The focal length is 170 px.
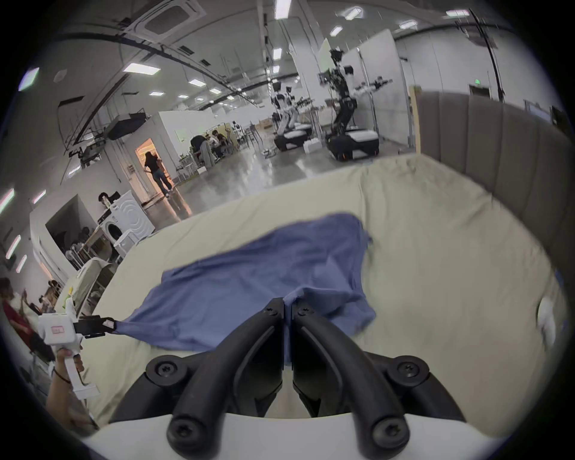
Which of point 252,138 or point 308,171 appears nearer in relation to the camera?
point 308,171

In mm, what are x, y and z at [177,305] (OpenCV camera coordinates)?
(-300, 204, 373)

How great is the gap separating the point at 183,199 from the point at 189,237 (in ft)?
11.162

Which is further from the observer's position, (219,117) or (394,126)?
(219,117)

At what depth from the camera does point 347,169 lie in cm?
72.9

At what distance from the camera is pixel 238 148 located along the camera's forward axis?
19.732ft

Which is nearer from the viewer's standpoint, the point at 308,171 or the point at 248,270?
the point at 248,270

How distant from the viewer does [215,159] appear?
222.91 inches

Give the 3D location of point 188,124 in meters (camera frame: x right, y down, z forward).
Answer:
(-4.017, -4.323, 5.328)

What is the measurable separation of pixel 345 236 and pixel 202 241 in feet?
1.693

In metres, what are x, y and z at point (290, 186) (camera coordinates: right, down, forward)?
(0.014, -0.199, 0.754)

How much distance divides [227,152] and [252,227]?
6459mm

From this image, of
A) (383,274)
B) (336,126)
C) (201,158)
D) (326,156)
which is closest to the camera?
(383,274)

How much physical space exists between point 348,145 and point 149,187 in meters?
7.739

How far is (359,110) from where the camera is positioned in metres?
2.735

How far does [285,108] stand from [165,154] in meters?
5.389

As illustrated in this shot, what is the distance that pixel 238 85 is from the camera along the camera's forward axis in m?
4.966

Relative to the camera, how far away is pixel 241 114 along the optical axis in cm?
561.6

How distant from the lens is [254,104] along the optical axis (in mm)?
5493

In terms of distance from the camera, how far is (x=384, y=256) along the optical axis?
1.066ft

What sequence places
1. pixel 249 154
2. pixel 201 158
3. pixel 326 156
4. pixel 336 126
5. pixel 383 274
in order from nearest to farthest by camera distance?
pixel 383 274
pixel 336 126
pixel 326 156
pixel 249 154
pixel 201 158

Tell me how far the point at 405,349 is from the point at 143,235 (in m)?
3.191

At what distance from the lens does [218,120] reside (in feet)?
18.501
